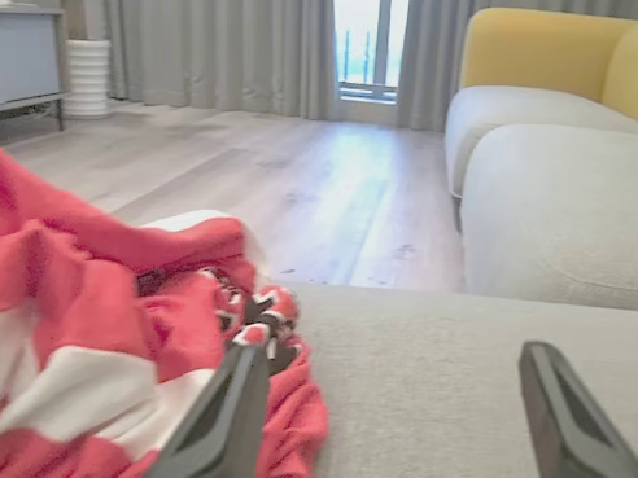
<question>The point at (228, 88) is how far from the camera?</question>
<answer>I'd estimate 391 cm.</answer>
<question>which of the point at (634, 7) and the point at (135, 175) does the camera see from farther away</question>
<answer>The farther one is the point at (634, 7).</answer>
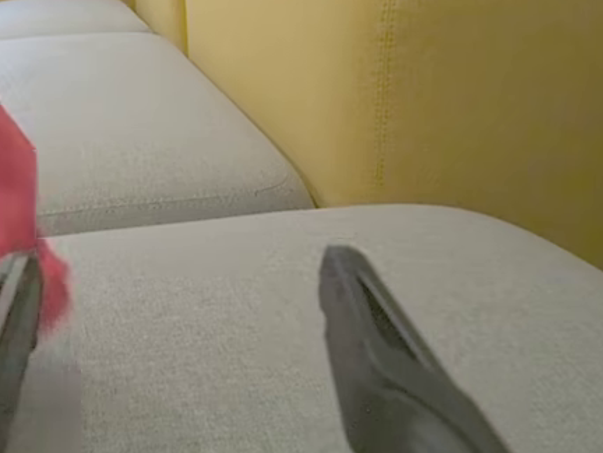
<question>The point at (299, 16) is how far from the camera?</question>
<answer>I'd estimate 81 cm.</answer>
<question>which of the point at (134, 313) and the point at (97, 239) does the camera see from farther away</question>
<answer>The farther one is the point at (97, 239).</answer>
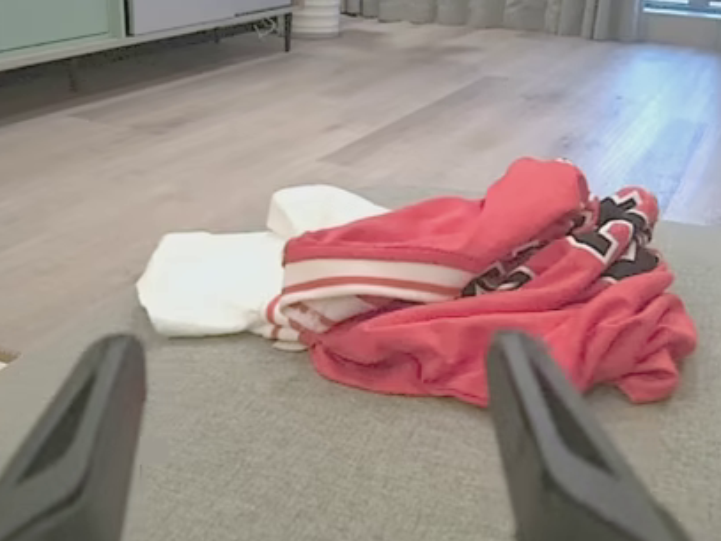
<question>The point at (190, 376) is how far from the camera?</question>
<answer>I'd estimate 35 cm.</answer>
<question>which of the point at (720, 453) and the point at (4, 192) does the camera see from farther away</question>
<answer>The farther one is the point at (4, 192).</answer>
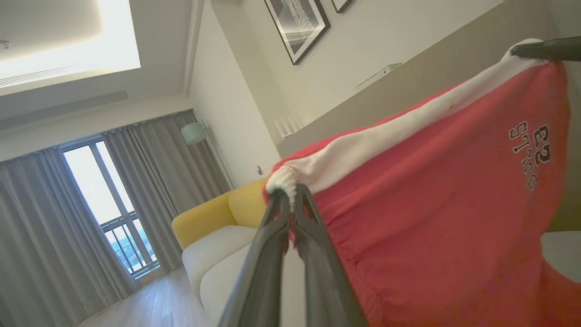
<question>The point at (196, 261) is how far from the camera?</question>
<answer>I'd estimate 153 cm.</answer>
